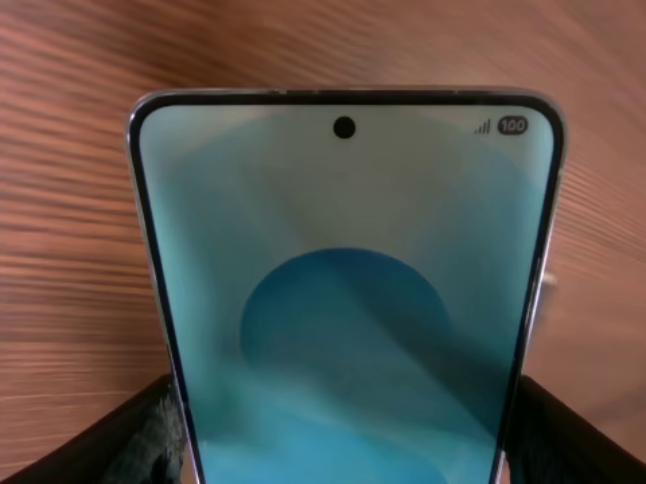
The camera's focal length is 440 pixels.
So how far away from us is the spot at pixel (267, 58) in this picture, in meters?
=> 0.095 m
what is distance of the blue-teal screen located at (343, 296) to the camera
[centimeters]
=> 7.8 cm
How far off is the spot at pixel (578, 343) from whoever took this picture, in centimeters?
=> 23.7 cm
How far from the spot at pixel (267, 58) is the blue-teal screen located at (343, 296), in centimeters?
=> 5.5 cm
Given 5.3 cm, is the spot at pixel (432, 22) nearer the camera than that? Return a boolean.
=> false
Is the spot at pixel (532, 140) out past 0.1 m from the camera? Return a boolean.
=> false
